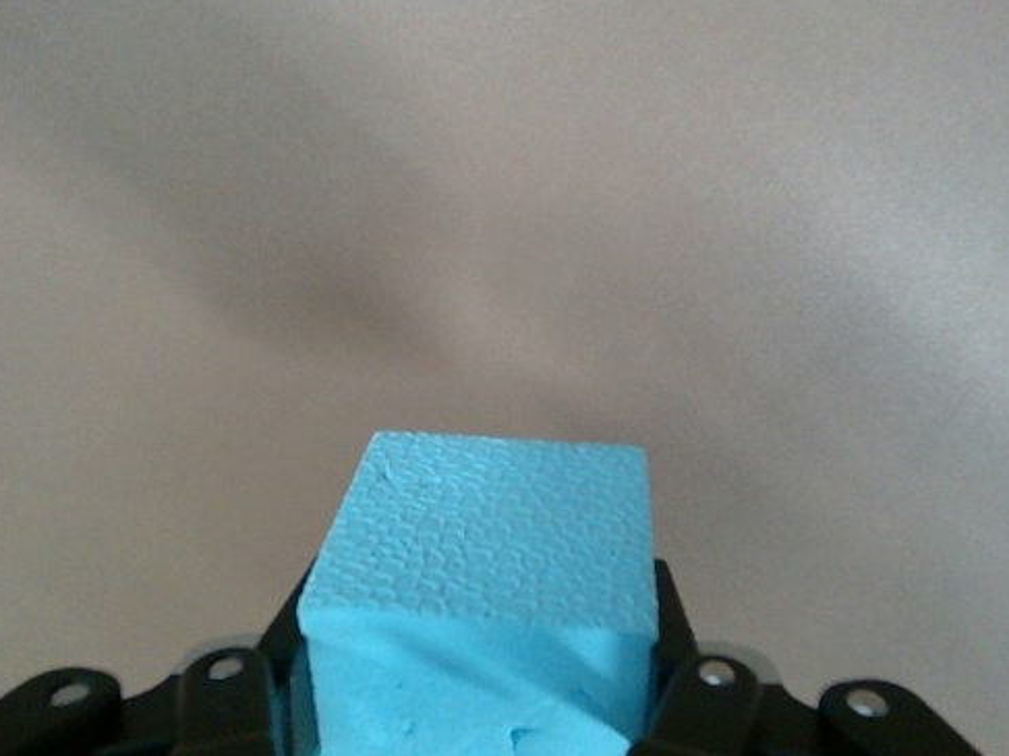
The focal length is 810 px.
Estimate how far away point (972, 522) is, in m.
0.321
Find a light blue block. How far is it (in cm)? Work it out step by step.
Position in the image: (481, 609)
Edge pixels: (301, 620), (655, 620)
Size in pixels = 655 - 301 = 354 px
Real size ≈ 5.5 cm
Depth = focal length × real size / size in pixels = 810 × 5.5 / 354 = 12.6 cm
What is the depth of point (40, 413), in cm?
31.3
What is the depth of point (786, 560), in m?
0.329
